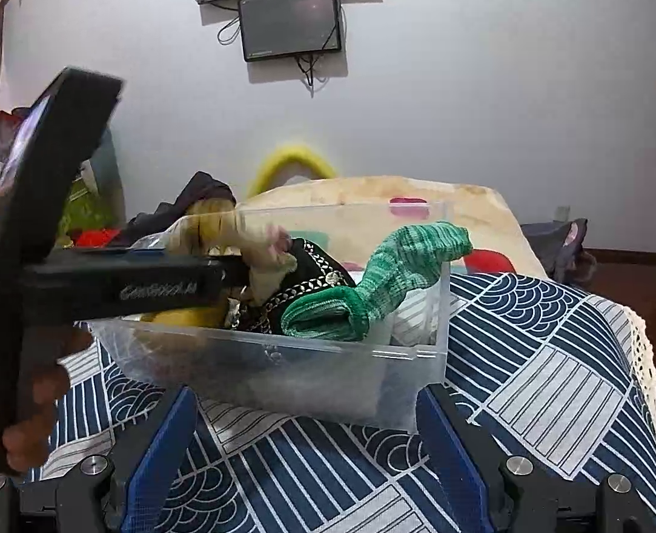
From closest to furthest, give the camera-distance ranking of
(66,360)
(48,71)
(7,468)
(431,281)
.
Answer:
1. (7,468)
2. (431,281)
3. (66,360)
4. (48,71)

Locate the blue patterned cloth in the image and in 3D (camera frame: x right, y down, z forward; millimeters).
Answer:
(314, 501), at (-6, 126, 173)

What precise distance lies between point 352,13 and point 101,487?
163.3 centimetres

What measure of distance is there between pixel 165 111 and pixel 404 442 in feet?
5.75

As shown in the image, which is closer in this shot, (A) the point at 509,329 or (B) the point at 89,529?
(B) the point at 89,529

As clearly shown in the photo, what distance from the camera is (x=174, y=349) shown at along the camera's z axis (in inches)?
8.50

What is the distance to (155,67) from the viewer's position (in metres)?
1.42

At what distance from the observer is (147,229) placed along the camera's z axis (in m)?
0.92

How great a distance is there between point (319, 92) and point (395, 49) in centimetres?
37.1

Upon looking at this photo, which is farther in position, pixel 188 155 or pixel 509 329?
pixel 188 155

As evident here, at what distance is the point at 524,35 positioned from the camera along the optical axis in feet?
3.97

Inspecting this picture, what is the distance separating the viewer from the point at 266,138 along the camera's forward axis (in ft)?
5.14

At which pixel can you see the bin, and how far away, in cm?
(278, 355), 18.8 cm

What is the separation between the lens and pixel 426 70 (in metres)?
1.36

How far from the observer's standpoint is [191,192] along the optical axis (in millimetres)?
959

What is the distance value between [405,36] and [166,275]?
60.89 inches

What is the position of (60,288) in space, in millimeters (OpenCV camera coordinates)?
(-93, 6, 106)

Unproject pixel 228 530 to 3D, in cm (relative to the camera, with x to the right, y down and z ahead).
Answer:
(-5.2, 14.2, 16.1)

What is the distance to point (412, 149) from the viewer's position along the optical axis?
1535 millimetres
